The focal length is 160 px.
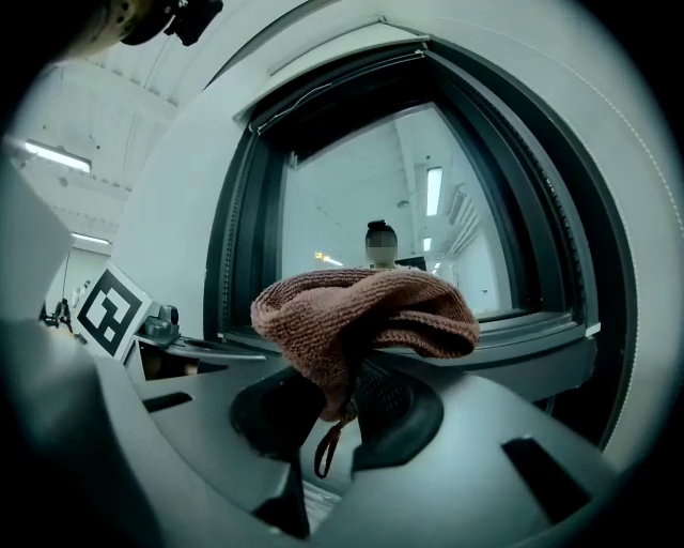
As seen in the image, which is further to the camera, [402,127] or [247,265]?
[402,127]

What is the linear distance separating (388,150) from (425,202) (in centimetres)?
132.8

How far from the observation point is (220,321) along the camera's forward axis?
347mm

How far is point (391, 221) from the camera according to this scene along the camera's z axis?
10.975 feet

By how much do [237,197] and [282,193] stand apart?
224 millimetres

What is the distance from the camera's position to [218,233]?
386 millimetres

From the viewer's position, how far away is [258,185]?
0.492 metres

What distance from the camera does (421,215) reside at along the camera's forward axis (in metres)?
3.052

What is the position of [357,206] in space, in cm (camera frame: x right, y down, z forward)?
(26.8, -121.2, 285.5)

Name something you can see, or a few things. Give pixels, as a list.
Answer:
- reddish-brown knitted cloth [370, 317]

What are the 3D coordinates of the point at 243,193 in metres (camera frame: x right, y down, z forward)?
(-0.315, -0.248, 0.435)

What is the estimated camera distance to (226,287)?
1.199 ft

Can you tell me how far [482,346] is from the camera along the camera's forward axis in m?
0.144

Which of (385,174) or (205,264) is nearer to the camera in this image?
(205,264)

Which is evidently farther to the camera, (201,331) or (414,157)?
(414,157)

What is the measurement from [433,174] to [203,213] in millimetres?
2244

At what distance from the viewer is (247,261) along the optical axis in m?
0.433

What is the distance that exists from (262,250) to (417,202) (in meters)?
2.947
